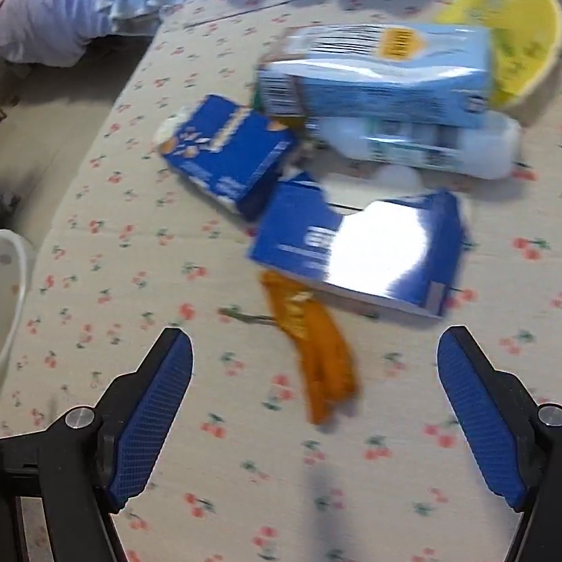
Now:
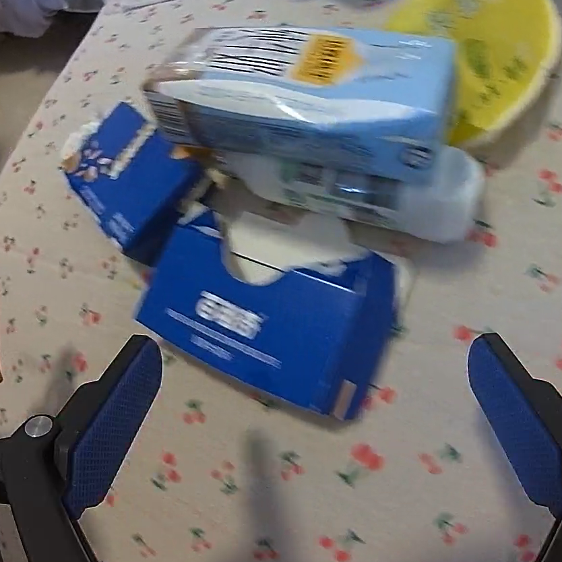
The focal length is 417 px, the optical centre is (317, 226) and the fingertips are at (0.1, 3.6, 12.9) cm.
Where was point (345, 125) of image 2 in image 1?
[424, 83]
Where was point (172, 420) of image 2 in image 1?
[283, 342]
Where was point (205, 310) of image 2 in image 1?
[313, 240]
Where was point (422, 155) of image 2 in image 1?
[478, 102]
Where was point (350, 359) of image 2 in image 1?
[438, 263]
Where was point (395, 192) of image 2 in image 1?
[458, 136]
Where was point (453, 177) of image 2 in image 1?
[499, 125]
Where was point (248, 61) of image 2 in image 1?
[341, 46]
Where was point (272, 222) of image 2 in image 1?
[354, 178]
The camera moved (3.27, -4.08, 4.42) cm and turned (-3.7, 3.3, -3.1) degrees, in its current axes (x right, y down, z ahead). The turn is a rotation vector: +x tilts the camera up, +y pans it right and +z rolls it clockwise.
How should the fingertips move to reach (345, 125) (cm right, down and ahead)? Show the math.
In image 1: (424, 83)
Lens distortion: too large to triangulate
Estimated depth ≈ 12.8 cm
Right of the camera = (x - centre x) × depth / focal length = (345 - 317) × 12.8 / 417 = 0.9 cm
Down from the camera = (y - centre y) × depth / focal length = (125 - 226) × 12.8 / 417 = -3.1 cm
From the fingertips = (right, down, depth) - fingertips = (0.9, -3.1, 12.8) - (0.1, 3.6, 12.9) = (0.8, -6.7, -0.1) cm
Between the fingers? no
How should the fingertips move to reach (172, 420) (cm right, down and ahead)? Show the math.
In image 1: (283, 342)
Lens distortion: too large to triangulate
Estimated depth ≈ 16.3 cm
Right of the camera ≈ -6.4 cm
Down from the camera ≈ 8.6 cm
From the fingertips = (right, down, depth) - fingertips = (-6.4, 8.6, 16.3) - (0.1, 3.6, 12.9) = (-6.5, 5.0, 3.4) cm
Between the fingers? no
